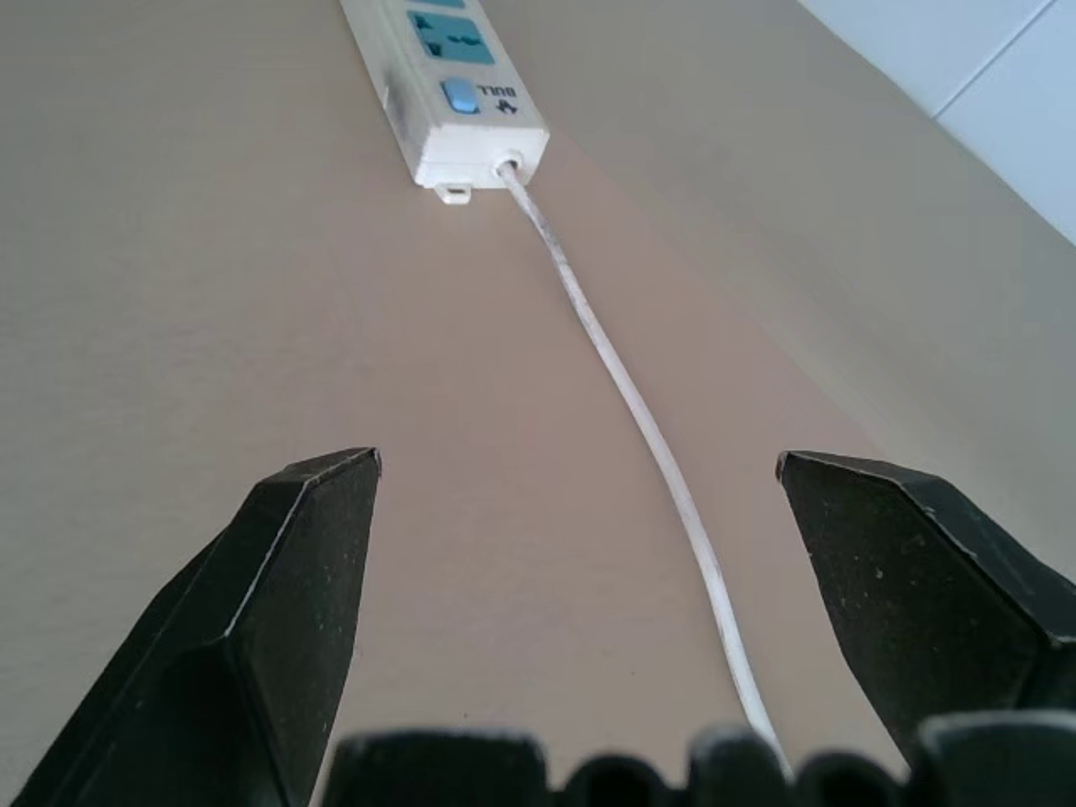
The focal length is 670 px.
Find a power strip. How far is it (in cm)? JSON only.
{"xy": [454, 96], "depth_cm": 30.2}
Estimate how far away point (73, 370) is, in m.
0.216
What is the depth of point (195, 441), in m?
0.221
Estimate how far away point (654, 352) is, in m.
0.336
